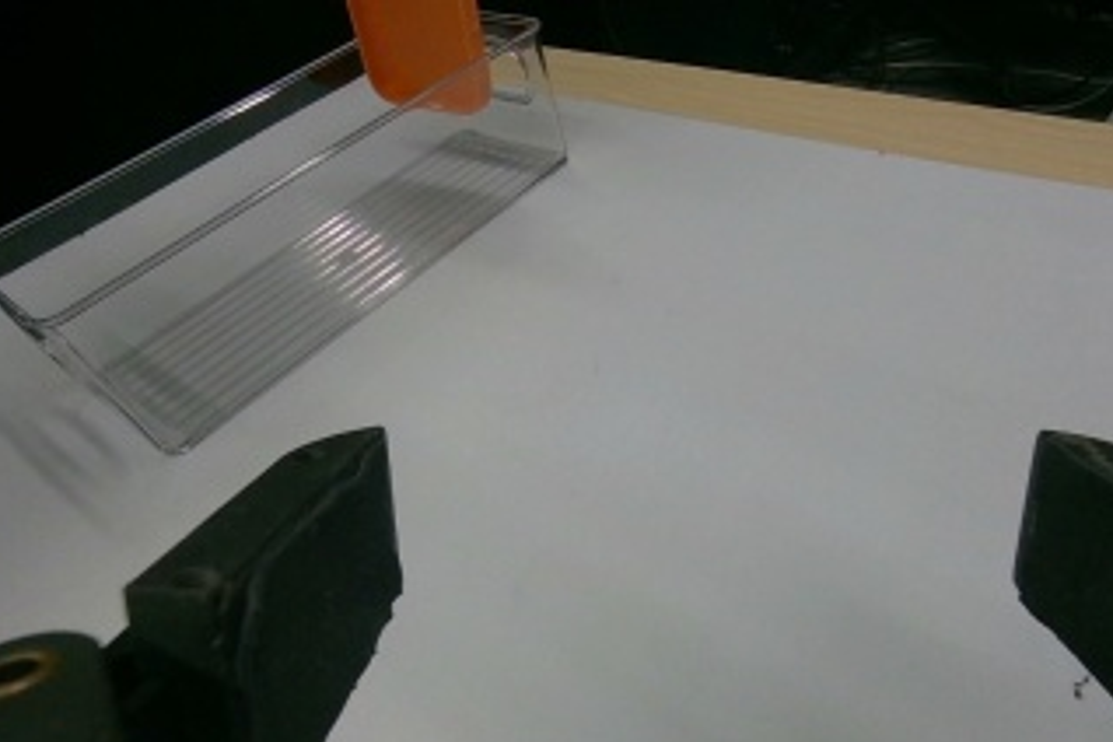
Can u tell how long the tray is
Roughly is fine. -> 25 centimeters
